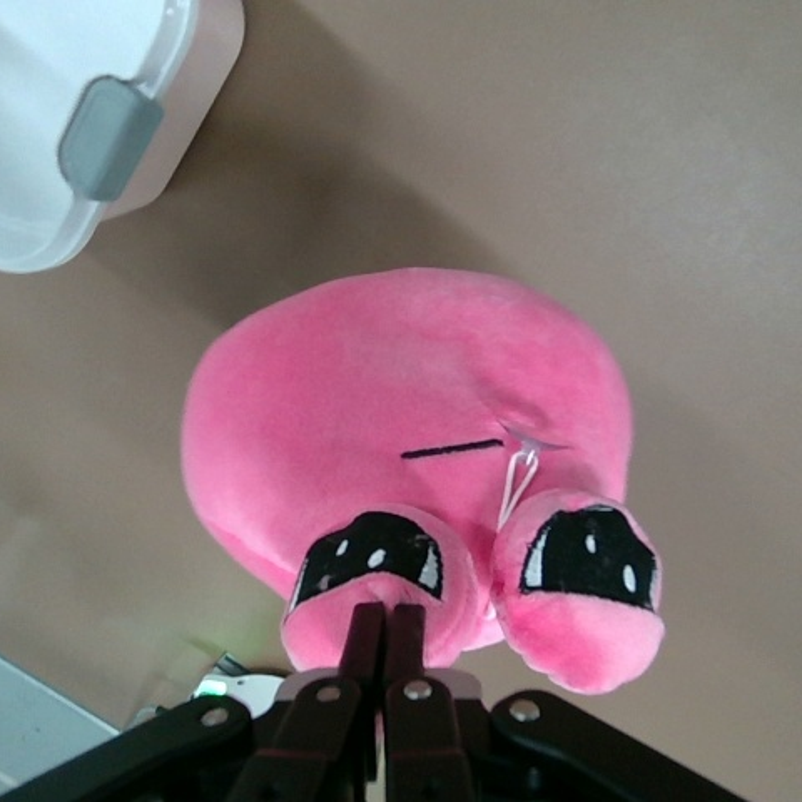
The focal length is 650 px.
- If some code reports x(the toy) > x(the lid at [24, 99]) for this photo, which way across the image, right or left, does its x-axis run?
A. right B. left
- A. right
- If the camera fired its flash, would the lid catch more of that light than the toy?
A. yes B. no
- B. no
- Viewed in portrait after an anticlockwise quarter-turn, does the lid lie toward the top or bottom?
A. bottom B. top
- A. bottom
- If this image were a map with north pointing up, which of the toy or the lid would lie further north?
A. the lid B. the toy
- A. the lid
- Using a camera frame where z increases straight out from the lens, is the z value of the toy smaller than that of the lid?
A. yes B. no
- A. yes
